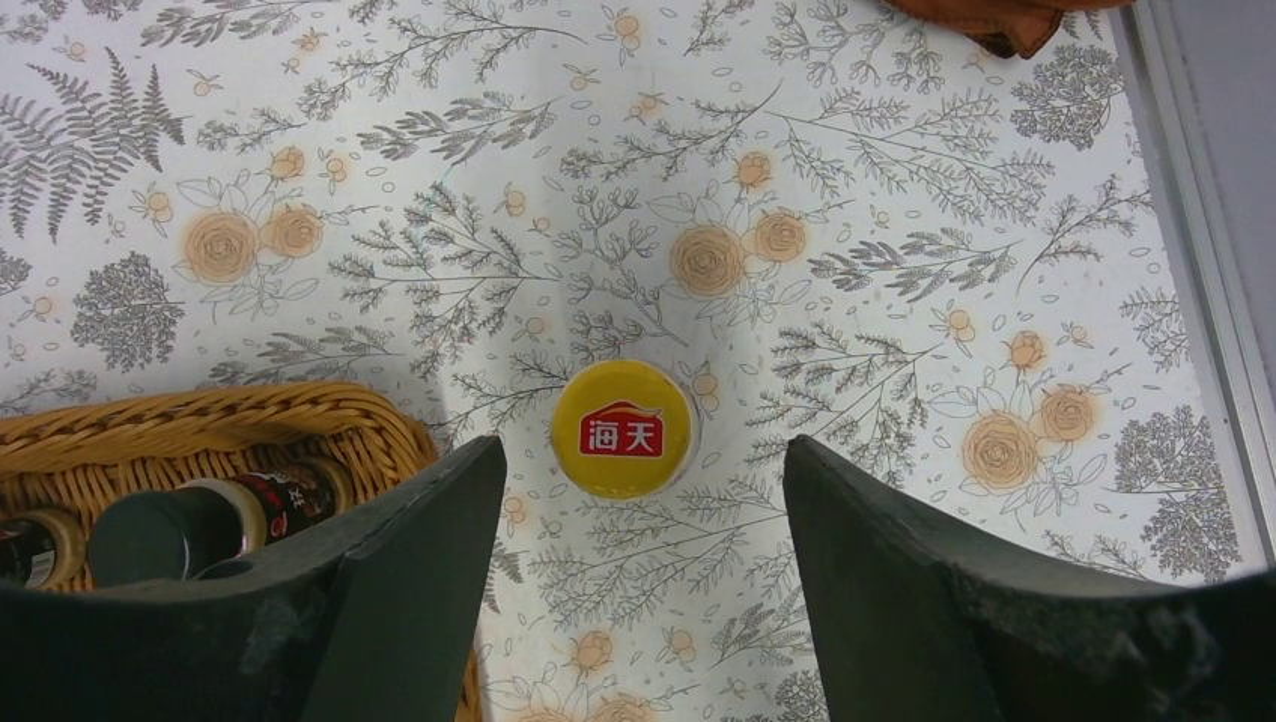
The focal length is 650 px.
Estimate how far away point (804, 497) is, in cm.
13.0
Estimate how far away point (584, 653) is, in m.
0.328
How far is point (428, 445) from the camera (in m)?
0.323
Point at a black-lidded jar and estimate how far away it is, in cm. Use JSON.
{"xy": [166, 533], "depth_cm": 21.7}
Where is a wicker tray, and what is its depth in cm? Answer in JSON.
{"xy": [86, 455], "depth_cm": 30.3}
